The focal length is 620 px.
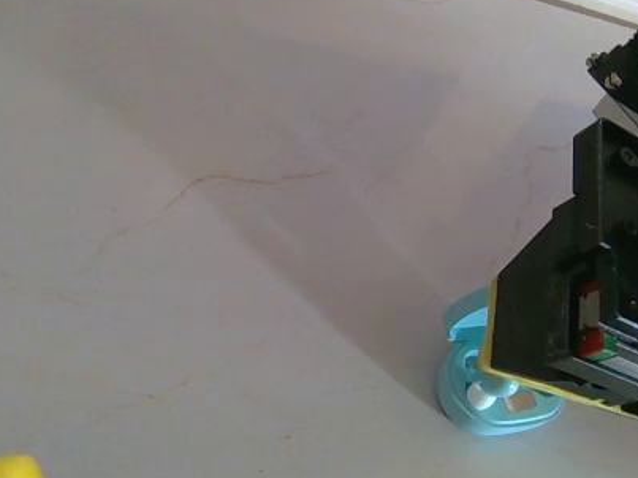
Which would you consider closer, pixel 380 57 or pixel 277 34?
pixel 277 34

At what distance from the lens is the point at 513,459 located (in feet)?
0.841

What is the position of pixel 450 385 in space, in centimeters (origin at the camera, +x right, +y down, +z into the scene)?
(5.4, 6.0, 25.0)

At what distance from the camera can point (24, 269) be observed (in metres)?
0.235

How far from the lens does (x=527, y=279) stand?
0.656 feet

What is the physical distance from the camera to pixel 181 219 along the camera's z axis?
276mm

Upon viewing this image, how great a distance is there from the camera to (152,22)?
14.16 inches

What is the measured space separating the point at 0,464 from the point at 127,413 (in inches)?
5.18

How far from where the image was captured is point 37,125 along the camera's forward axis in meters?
0.282

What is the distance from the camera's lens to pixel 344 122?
365 millimetres

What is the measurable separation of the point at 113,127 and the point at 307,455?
17.6 centimetres

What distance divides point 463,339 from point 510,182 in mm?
160

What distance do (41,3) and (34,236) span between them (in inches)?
6.20

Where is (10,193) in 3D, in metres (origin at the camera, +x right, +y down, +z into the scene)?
(-0.123, -0.018, 0.254)

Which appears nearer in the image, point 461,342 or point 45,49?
point 461,342

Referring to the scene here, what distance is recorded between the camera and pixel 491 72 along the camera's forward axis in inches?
18.72

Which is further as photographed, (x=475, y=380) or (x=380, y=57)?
(x=380, y=57)

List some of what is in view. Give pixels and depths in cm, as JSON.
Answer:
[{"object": "open light blue charging case", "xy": [496, 410], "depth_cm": 24.7}]
